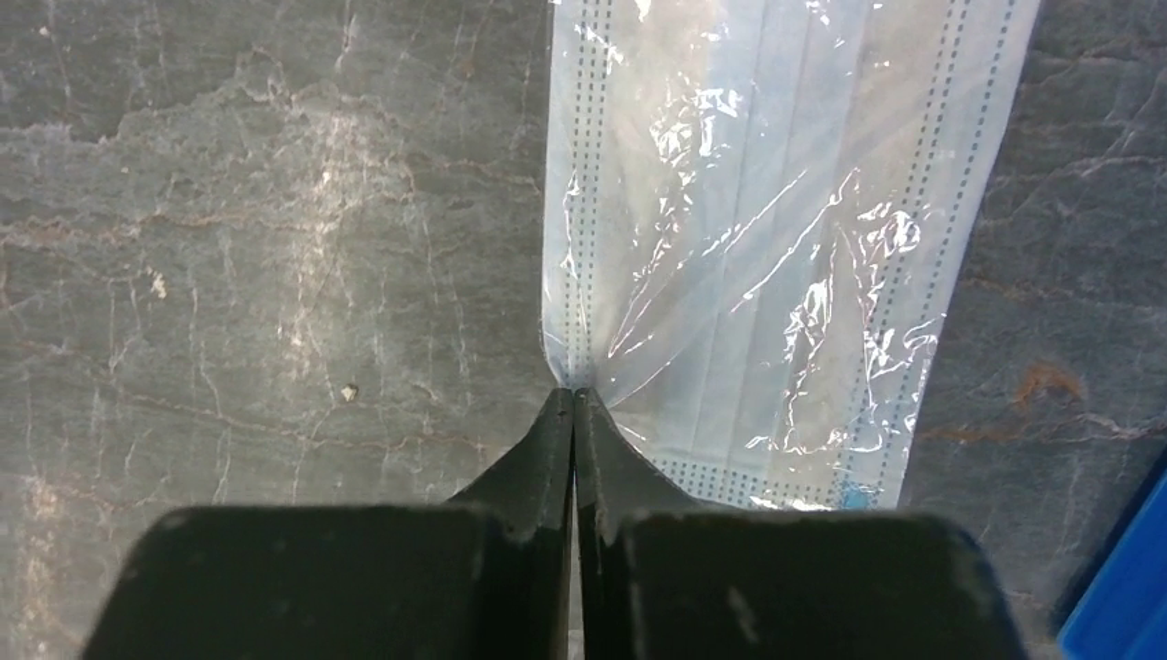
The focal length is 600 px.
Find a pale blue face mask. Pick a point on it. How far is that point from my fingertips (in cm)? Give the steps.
Where the fingertips would meet: pixel (574, 398), depth ≈ 15.0 cm
Pale blue face mask: pixel (775, 129), depth ≈ 13.4 cm
Forward = object depth - fingertip depth = 13.4 - 15.0 = -1.6 cm
Right of the fingertips ≈ 4.6 cm
Down from the fingertips ≈ -6.2 cm
Distance = sqrt(forward^2 + right^2 + down^2) = sqrt((-1.6)^2 + 4.6^2 + (-6.2)^2) = 7.9 cm
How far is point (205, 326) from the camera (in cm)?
14.7
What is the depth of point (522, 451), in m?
0.100
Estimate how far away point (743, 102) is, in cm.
13.2
